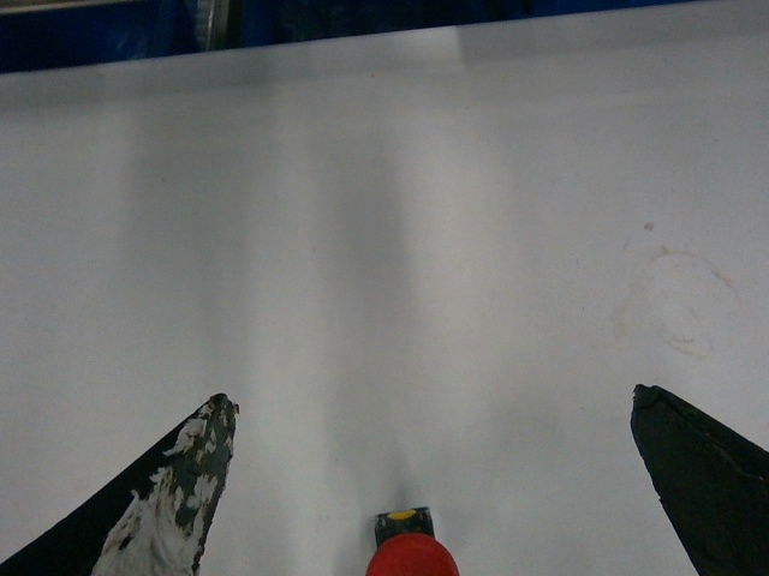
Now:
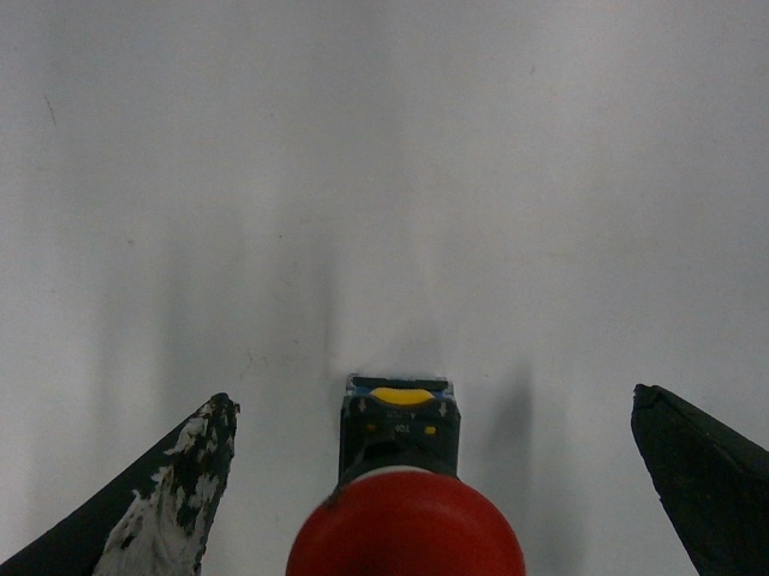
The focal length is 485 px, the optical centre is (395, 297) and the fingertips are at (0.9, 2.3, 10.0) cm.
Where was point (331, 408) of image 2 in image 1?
[368, 537]
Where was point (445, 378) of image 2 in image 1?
[426, 506]
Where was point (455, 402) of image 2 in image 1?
[431, 516]
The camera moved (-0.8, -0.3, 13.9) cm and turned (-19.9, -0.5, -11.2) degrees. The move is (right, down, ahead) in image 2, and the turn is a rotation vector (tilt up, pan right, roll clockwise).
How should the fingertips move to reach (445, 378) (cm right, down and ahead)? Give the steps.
Same point in image 1: (426, 506)
Lens distortion: too large to triangulate
Depth ≈ 13.8 cm
Right of the camera = (x − centre x) × depth / focal length = (445 − 395) × 13.8 / 485 = 1.4 cm
Down from the camera = (y − centre y) × depth / focal length = (378 − 297) × 13.8 / 485 = 2.3 cm
Offset = (right, down, depth) − fingertips = (1.4, 2.3, 13.8) − (0.9, 2.3, 10.0) = (0.5, 0.0, 3.8) cm
Between the fingers? no
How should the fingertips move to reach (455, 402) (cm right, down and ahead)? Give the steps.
Same point in image 1: (431, 516)
Lens distortion: small
Corrected for the turn = (431, 516) rotated by (19.9, 0.5, 11.2) degrees = (408, 338)
Disparity in y = 338 − 402 = -64 px
Pixels from centre = 338 − 297 = 41 px
Depth = (focal length × move down − pixels from centre × move ahead) / disparity = (485 × (-0.3) − 41 × 13.9) / (-64) = (-145.5 − 569.9) / (-64) = -715.4 / (-64) = 11.2 cm
Right of the camera = (x − centre x) × depth / focal length = (455 − 395) × 11.2 / 485 = 1.4 cm
Down from the camera = (y − centre y) × depth / focal length = (402 − 297) × 11.2 / 485 = 2.4 cm
Offset = (right, down, depth) − fingertips = (1.4, 2.4, 11.2) − (0.9, 2.3, 10.0) = (0.5, 0.1, 1.2) cm
Between the fingers? maybe
